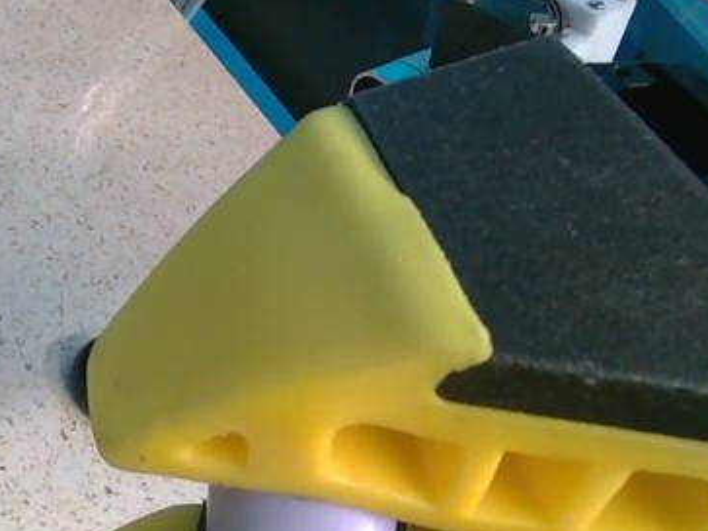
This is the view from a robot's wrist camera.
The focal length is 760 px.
<question>Who is nearer to the camera, the spot at (703,188) or the spot at (338,47)? Use a full sentence.</question>
<answer>Looking at the spot at (703,188) and the spot at (338,47), what sits nearer the lens is the spot at (703,188).</answer>
<question>is the spot at (213,418) closer than 5in to the camera
Yes or no?</question>
<answer>yes</answer>
<question>How far back from the lens is the spot at (55,268)? (in inches) No need to be exact. Use a full sentence.</question>
<answer>The picture puts the spot at (55,268) at a depth of 15in.</answer>
